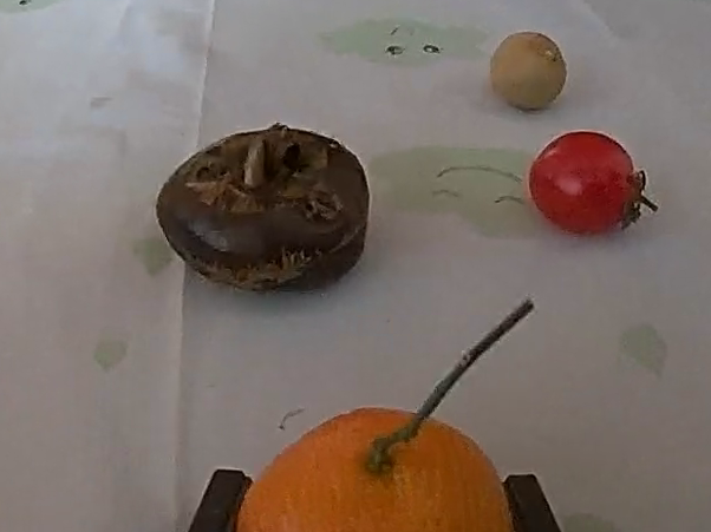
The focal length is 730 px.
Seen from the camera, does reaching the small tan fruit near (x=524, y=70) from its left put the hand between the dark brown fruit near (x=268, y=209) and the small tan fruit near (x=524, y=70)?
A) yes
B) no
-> A)
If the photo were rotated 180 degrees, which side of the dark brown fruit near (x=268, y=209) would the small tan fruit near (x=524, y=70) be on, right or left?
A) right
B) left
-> B)
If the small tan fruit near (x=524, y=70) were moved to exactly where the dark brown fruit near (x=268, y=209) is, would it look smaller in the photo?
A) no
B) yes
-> A)
